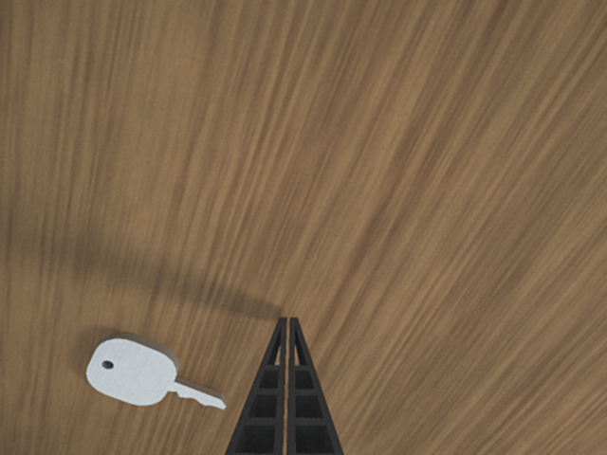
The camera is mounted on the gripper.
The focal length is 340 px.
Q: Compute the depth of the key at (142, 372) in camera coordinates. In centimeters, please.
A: 11.6
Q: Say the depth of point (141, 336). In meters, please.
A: 0.114
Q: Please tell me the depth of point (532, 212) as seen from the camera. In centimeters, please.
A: 10.0
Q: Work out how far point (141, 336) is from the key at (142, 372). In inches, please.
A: 0.5
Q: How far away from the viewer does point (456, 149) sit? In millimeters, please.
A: 92
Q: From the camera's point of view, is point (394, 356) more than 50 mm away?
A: Yes.
